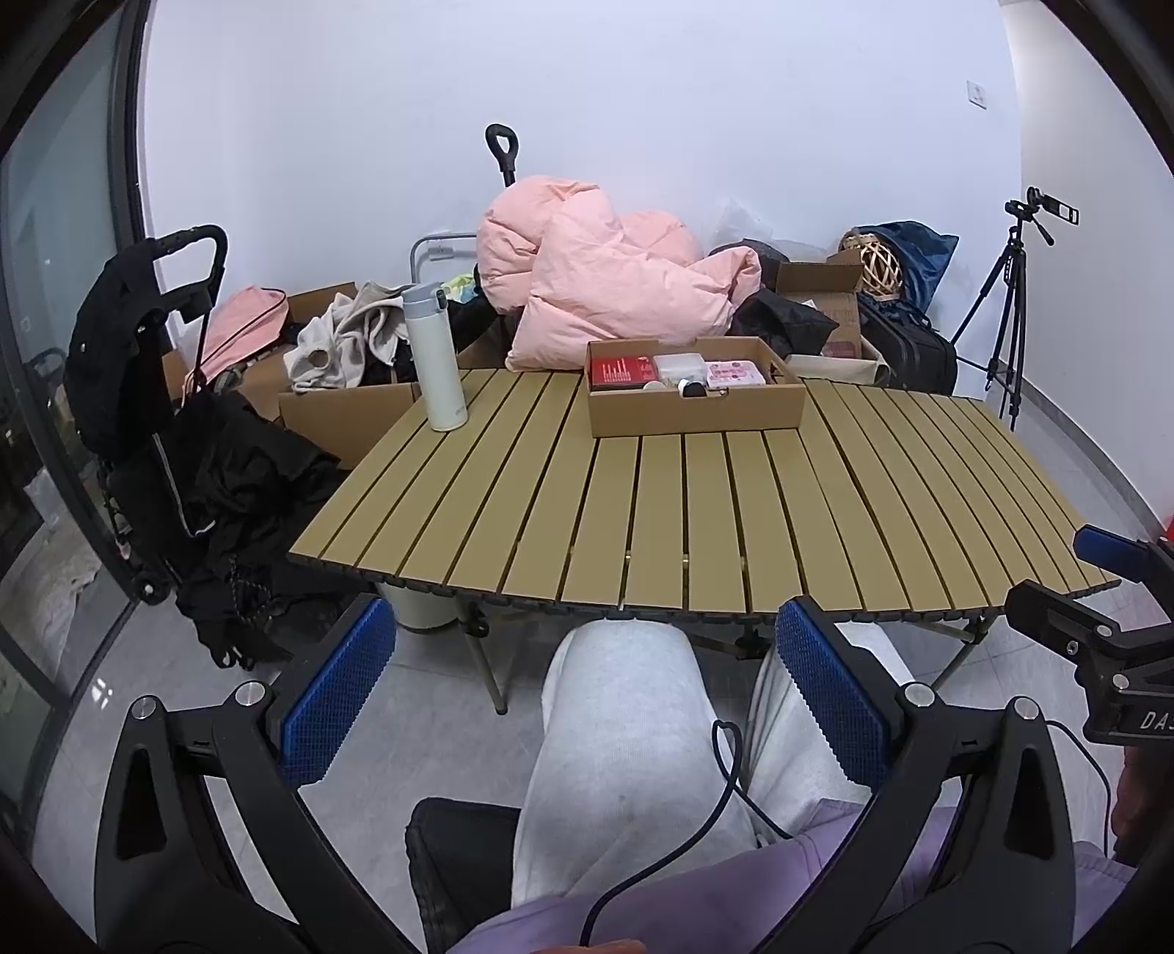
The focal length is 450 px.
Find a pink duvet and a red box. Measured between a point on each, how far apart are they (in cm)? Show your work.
Pink duvet: pixel (610, 279), depth ≈ 73.0 cm
Red box: pixel (621, 371), depth ≈ 71.2 cm
Difference across the image ≈ 16.9 cm
Depth difference = 73.0 - 71.2 = 1.8 cm
Straight-line distance = sqrt(difference across the image^2 + depth difference^2) = sqrt(16.9^2 + 1.8^2) = 17.0 cm
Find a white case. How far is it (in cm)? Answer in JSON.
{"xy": [679, 364], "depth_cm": 72.3}
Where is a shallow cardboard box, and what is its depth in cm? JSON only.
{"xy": [698, 415], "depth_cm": 60.2}
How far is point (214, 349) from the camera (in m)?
1.034
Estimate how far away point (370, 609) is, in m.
0.096
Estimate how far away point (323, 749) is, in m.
0.065
